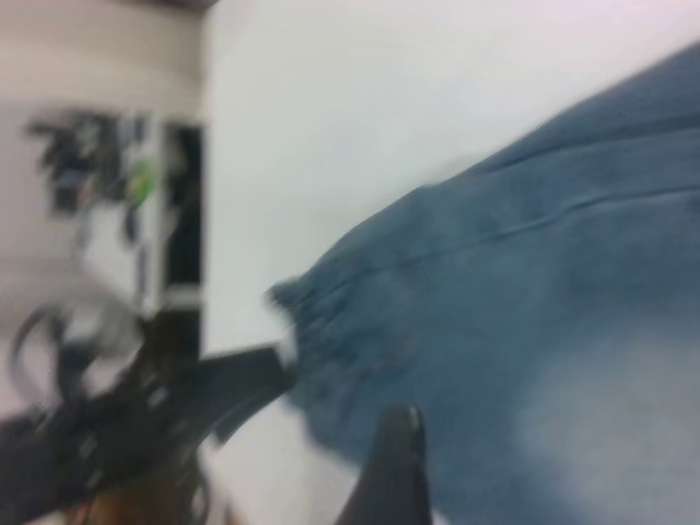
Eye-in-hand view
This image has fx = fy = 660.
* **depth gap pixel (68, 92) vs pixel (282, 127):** 0.344 metres
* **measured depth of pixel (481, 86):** 0.370 metres
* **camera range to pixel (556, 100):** 0.324 metres
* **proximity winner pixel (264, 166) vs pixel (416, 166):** Pixel (416, 166)
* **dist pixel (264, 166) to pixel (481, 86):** 0.317 metres
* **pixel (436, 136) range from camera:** 0.405 metres
